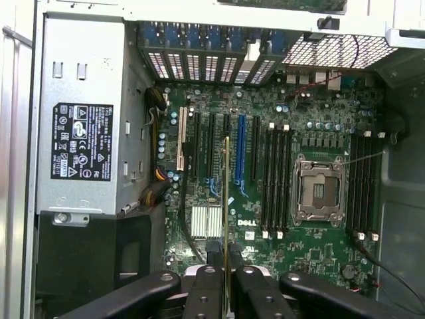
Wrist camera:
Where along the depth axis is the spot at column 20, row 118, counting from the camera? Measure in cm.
Around 37.3 centimetres.
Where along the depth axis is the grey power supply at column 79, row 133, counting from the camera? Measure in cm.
Around 21.9 centimetres.
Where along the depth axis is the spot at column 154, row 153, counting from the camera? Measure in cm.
Around 36.0 centimetres.
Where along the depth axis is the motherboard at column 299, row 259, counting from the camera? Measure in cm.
Around 37.6 centimetres.
